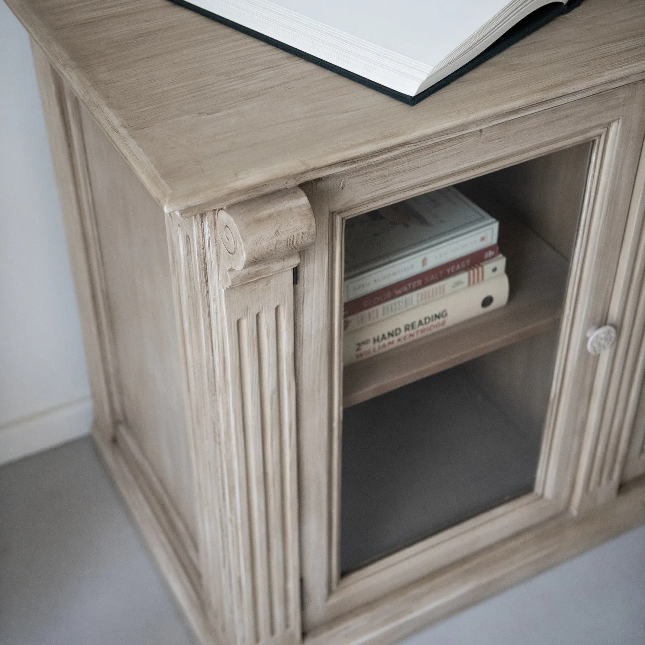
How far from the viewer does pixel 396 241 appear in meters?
0.75

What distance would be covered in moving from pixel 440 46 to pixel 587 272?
28cm

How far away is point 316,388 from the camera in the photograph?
2.36ft

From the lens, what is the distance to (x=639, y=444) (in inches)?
40.3

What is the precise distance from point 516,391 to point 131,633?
0.50 metres

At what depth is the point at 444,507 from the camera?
0.93 metres

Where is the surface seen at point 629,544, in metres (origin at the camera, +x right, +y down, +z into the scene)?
(0.37, 0.27, 1.06)

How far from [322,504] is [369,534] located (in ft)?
0.37

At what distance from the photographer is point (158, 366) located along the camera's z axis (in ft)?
2.79

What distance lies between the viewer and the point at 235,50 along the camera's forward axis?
0.68 metres

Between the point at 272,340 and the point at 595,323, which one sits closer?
the point at 272,340

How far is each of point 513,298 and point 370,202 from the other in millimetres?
248

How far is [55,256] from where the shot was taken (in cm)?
105

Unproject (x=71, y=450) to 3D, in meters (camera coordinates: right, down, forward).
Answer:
(-0.34, 0.17, 1.19)

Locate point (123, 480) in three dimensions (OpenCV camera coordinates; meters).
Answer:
(-0.25, 0.20, 1.10)

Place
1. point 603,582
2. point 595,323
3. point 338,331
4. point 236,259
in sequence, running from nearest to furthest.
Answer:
point 236,259
point 338,331
point 595,323
point 603,582

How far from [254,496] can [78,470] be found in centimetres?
49

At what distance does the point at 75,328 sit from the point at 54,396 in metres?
0.11

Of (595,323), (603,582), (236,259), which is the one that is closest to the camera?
(236,259)

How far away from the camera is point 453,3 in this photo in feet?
2.17

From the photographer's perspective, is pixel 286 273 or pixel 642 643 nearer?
pixel 286 273

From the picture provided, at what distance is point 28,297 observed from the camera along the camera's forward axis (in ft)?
3.50
